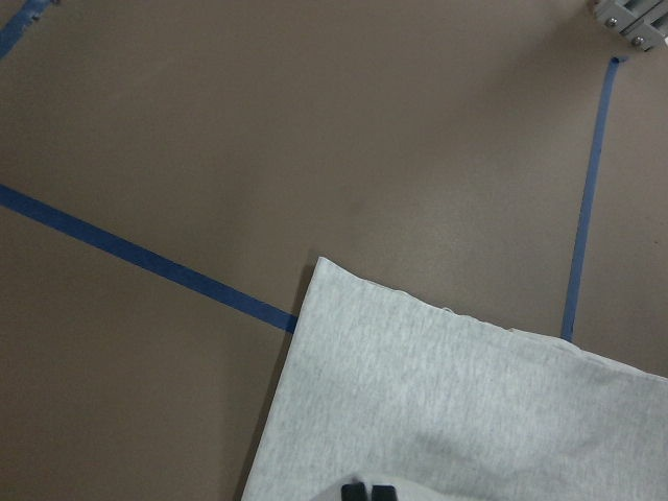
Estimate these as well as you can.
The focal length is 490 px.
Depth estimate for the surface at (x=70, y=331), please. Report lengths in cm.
about 24.3 cm
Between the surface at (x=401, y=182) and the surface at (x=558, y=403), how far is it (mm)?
about 182 mm
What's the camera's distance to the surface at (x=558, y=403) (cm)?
about 32.3 cm
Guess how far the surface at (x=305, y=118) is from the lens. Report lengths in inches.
about 12.7 in
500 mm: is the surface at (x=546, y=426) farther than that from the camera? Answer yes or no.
no
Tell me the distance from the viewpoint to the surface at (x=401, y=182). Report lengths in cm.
about 33.3 cm
